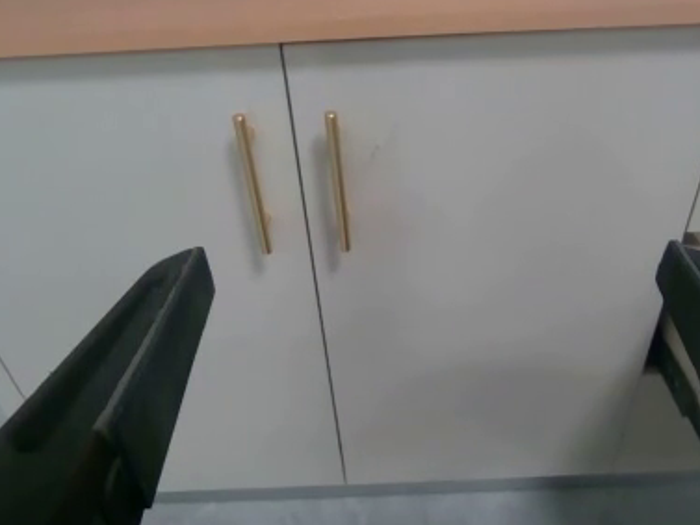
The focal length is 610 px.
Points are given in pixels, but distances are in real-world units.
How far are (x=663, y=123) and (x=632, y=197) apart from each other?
0.083m

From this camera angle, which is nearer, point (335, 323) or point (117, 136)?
point (117, 136)

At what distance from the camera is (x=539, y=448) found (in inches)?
34.11

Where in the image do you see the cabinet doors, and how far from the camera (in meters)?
(288, 184), 0.622 meters

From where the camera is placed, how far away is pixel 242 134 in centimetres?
56.0

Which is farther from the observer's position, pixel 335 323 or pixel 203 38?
pixel 335 323

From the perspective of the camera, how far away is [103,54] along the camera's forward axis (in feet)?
1.814

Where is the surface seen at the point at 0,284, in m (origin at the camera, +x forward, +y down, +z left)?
(0.709, 0.026, 0.393)

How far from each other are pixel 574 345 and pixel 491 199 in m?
0.250

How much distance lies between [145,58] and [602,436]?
2.483 ft

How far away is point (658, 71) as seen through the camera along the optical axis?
545 millimetres

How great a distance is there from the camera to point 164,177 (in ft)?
2.042

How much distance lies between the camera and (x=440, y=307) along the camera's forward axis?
2.337 ft

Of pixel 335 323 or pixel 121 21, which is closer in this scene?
pixel 121 21

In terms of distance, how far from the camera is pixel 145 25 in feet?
1.754

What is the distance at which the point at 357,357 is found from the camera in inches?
30.11

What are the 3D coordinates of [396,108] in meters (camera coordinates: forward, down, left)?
(0.573, -0.143, -0.043)

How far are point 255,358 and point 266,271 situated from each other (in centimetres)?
14.1
